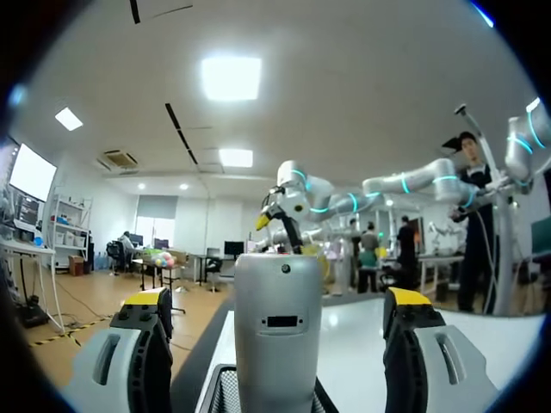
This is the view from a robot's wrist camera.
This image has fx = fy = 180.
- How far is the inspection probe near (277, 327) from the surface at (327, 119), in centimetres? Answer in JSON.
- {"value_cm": 258.3}
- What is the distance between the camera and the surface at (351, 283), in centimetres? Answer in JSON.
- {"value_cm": 220.8}
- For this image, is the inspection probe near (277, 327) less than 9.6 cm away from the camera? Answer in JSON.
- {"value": true}
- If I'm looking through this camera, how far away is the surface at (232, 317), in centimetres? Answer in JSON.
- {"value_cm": 44.9}
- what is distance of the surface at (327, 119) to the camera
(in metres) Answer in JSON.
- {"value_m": 2.188}
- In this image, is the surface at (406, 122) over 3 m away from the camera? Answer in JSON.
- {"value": false}
